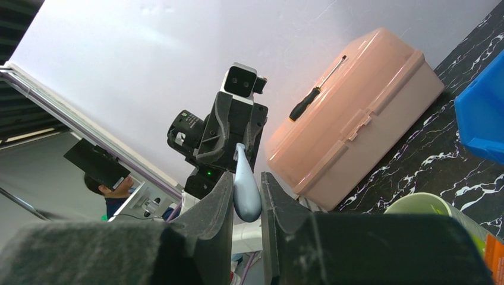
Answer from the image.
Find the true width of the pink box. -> roughly 20.8cm
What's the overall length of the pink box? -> roughly 40.3cm
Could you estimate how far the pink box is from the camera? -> roughly 59.4cm
